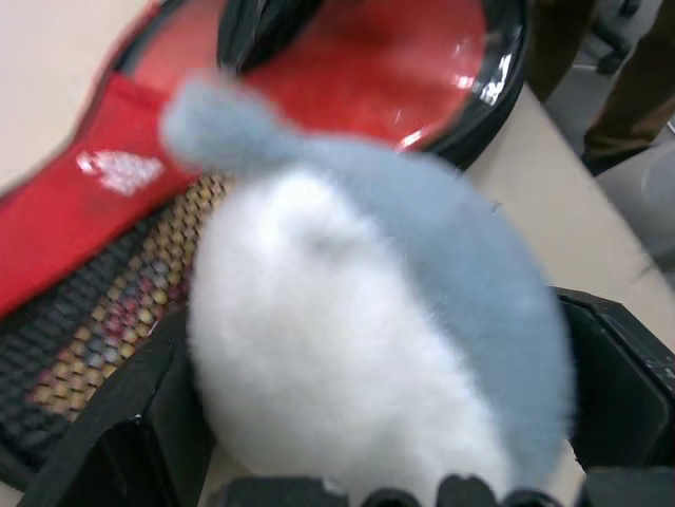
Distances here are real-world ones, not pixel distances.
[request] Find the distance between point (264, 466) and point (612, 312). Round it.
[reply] 7 centimetres or so.
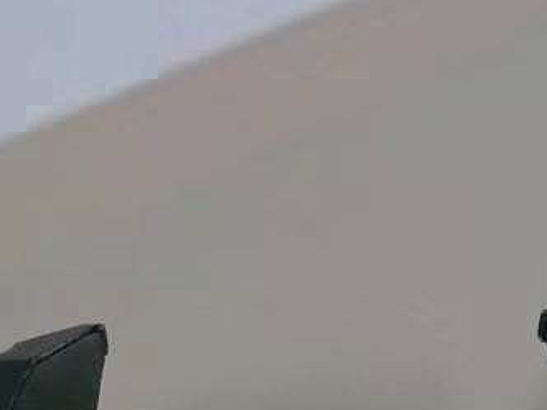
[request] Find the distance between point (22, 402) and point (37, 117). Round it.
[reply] 49 centimetres or so.
